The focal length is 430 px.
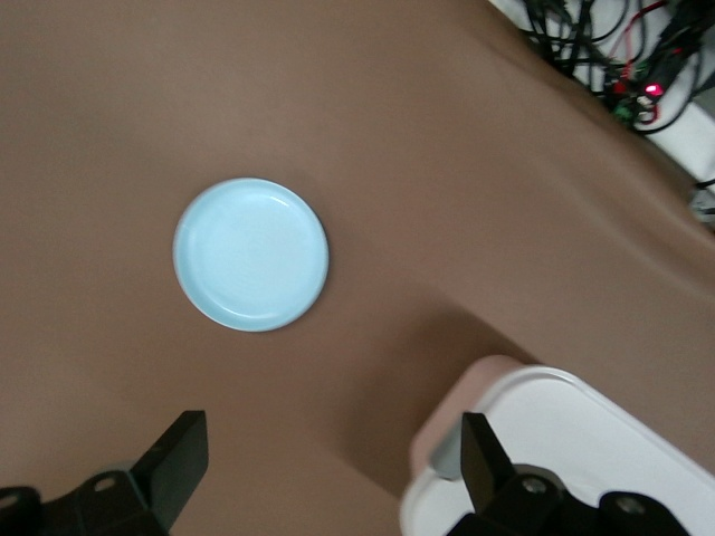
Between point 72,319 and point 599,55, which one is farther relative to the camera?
point 72,319

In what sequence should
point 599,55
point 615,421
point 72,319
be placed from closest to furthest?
point 615,421, point 599,55, point 72,319

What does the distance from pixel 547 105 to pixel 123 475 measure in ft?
1.889

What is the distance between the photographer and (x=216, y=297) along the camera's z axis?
0.545m

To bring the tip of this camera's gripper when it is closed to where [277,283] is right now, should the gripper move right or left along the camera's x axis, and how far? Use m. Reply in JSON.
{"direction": "left", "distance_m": 0.094}

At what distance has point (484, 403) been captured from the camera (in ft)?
1.345

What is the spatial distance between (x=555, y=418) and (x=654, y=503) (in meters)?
0.343

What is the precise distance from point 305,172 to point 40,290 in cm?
37.1

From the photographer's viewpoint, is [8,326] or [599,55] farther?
[8,326]

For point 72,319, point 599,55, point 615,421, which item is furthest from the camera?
point 72,319

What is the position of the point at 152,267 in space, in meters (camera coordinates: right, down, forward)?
(-0.264, -0.007, 0.546)

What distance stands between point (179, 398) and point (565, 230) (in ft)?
1.782

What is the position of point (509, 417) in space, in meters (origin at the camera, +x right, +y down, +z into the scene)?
(0.141, 0.136, 0.407)

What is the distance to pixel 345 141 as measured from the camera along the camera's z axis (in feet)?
1.752

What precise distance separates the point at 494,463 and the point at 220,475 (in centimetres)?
55.3

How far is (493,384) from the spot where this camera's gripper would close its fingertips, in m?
0.288

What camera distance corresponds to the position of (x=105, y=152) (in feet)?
1.747

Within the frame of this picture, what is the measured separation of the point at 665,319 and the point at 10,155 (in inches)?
33.68

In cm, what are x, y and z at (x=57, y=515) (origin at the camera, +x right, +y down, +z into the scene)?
(-7.1, 5.6, 10.0)

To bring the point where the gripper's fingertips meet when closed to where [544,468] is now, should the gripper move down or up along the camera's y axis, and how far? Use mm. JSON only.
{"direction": "down", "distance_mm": 126}

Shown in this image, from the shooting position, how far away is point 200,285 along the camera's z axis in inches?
21.35

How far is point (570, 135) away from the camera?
53.6 centimetres

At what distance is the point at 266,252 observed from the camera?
1.764 ft

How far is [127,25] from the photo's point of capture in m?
0.519

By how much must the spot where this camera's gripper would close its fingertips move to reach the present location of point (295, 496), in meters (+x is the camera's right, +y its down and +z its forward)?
(-0.077, 0.238, 0.413)

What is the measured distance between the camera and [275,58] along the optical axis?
524 mm

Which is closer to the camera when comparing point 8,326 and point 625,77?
point 625,77
